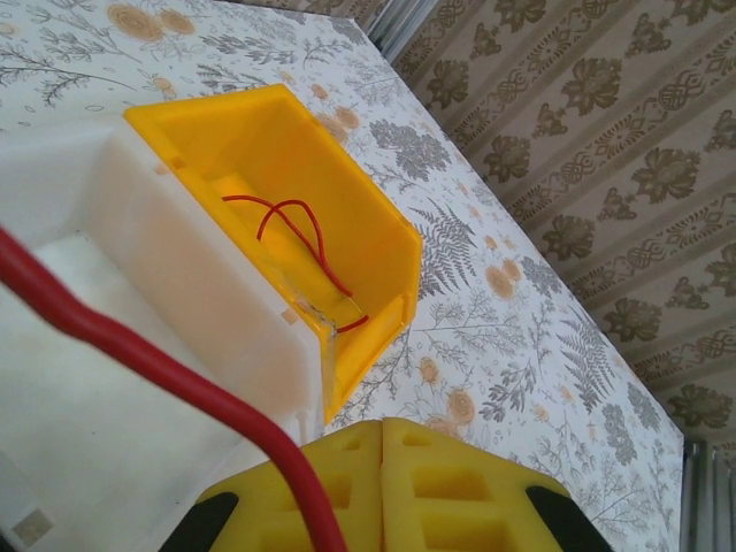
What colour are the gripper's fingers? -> The gripper's fingers are yellow.
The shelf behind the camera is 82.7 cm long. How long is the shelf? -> 82.7 cm
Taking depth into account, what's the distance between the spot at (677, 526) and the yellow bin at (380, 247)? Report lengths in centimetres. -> About 43.1 centimeters
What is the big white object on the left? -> It is a white plastic bin.
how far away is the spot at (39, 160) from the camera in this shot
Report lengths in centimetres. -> About 17.9 centimeters
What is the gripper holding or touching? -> Unclear; a red wire passes in front
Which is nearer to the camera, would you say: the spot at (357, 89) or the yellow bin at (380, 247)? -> The yellow bin at (380, 247)
